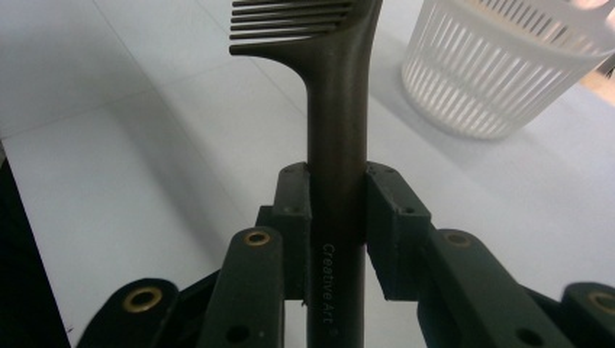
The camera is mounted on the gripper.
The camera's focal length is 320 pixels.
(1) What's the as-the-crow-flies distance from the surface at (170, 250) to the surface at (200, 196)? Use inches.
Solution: approximately 1.6 in
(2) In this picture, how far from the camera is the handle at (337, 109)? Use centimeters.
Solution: approximately 8.8 cm
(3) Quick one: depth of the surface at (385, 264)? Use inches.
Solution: approximately 3.1 in
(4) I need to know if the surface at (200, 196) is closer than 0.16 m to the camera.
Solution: no
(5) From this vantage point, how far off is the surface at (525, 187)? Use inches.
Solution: approximately 10.2 in
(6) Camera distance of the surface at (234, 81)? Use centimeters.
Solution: approximately 28.3 cm
